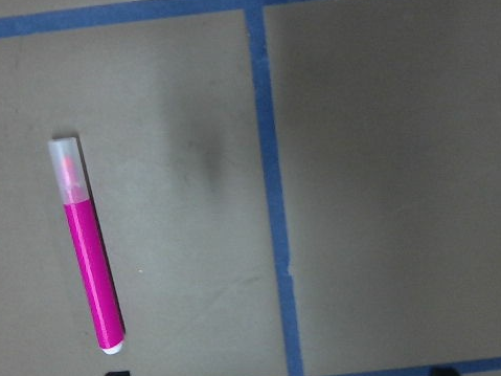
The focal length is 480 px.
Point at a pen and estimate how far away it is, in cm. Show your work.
Location: (67, 162)
Edge pixels: (61, 139), (115, 352)
Size in pixels = sqrt((115 - 61)^2 + (352 - 139)^2) = 220 px
True size: about 13.2 cm
Depth = focal length * true size / size in pixels = 480 * 13.2 / 220 = 28.8 cm
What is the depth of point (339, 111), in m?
0.27
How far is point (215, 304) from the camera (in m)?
0.30
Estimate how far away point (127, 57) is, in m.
0.26
